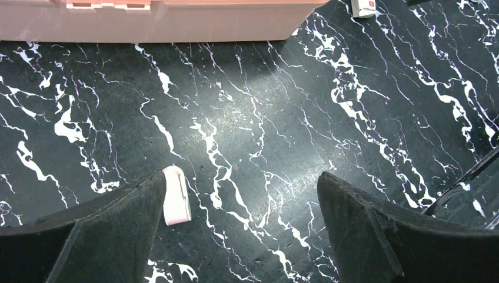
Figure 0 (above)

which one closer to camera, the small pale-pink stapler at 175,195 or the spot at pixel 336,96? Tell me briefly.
The small pale-pink stapler at 175,195 is closer to the camera.
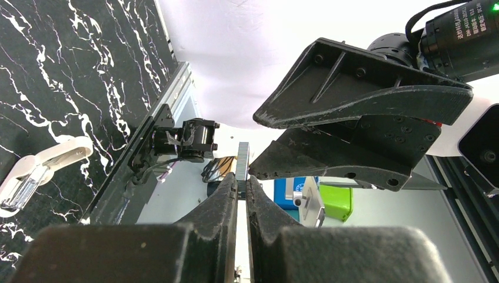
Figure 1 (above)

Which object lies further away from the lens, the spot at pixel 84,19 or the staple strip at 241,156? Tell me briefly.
Probably the spot at pixel 84,19.
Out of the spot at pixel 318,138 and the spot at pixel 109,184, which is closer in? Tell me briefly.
It looks like the spot at pixel 318,138 is nearer.
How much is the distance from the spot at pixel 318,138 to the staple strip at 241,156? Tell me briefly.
I get 3.3 in.
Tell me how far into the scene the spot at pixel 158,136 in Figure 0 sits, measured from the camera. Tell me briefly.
Its depth is about 12.3 in.
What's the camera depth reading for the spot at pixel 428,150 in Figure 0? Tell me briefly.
Somewhere near 14.5 in.
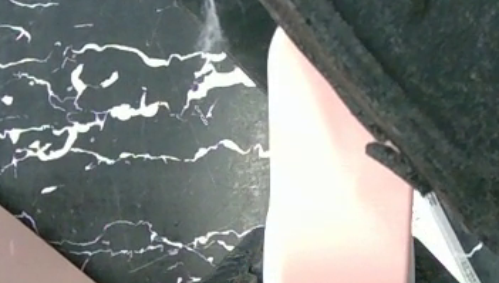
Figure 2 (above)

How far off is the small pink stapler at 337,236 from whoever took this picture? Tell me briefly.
Roughly 4.3 in from the viewpoint.
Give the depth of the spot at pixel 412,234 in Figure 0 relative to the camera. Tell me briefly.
That's 2.6 in.
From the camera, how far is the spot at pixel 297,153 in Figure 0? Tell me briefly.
Roughly 13.3 in.
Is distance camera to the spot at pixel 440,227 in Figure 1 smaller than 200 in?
yes
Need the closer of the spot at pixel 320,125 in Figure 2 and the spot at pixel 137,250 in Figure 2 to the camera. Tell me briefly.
The spot at pixel 320,125 in Figure 2 is closer.
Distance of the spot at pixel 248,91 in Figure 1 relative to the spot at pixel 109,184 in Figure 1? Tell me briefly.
The distance is about 19.4 in.
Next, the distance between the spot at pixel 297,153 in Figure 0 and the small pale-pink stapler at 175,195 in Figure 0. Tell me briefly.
They're about 6.4 in apart.
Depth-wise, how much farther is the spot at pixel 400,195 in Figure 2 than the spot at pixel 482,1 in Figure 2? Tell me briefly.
1.7 in farther.
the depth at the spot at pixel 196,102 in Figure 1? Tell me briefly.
About 33.0 in from the camera.
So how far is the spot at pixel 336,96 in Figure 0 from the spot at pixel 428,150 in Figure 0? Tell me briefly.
roughly 6.3 in
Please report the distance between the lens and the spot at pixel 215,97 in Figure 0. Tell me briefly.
It's roughly 12.9 in from the lens.
